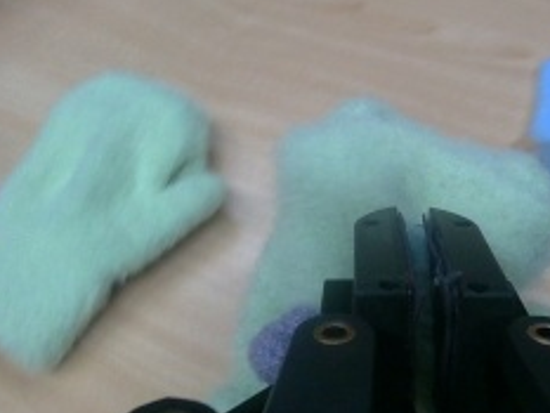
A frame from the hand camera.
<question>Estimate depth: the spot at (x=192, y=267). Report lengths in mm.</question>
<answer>Around 196 mm.</answer>
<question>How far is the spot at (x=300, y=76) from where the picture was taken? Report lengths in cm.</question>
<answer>I'd estimate 25.0 cm.</answer>
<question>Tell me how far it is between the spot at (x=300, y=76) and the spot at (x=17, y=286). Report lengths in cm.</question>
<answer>About 14.7 cm.</answer>
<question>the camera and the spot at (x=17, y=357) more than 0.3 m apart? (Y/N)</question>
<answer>N.</answer>
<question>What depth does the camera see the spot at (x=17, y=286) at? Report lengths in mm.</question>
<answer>That's 180 mm.</answer>
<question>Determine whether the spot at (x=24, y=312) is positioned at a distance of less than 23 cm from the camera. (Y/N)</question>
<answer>Y.</answer>
